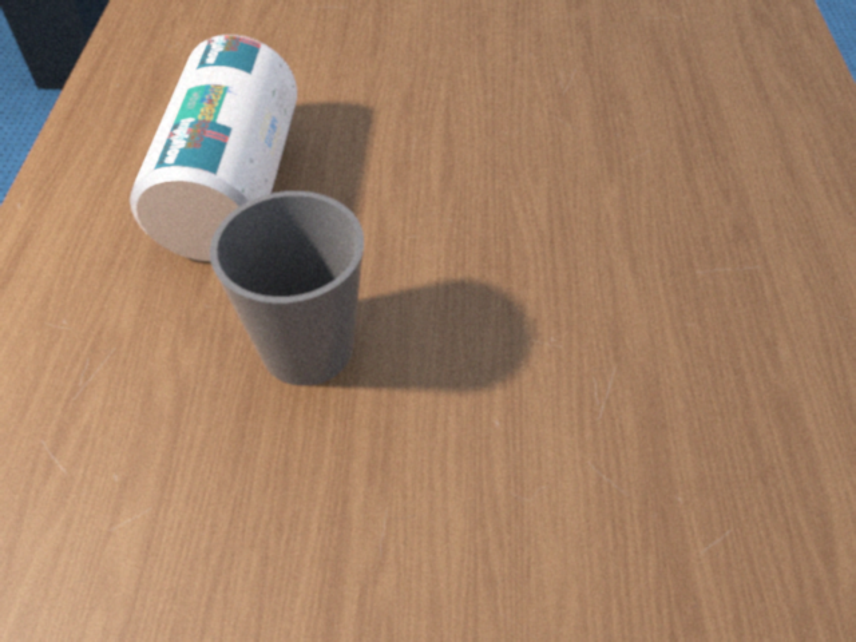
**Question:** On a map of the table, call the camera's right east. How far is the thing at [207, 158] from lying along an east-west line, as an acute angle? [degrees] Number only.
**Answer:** 86

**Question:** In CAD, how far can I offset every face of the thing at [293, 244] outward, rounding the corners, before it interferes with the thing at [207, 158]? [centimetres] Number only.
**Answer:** 3.3

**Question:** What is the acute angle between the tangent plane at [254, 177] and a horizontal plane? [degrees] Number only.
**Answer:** 65

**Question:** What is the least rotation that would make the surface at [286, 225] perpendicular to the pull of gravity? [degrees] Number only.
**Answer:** 82

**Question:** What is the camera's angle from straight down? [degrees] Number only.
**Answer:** 38

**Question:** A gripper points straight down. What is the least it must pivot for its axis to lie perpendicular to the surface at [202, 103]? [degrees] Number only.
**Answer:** 3

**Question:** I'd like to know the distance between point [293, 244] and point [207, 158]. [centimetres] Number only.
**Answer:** 6.3

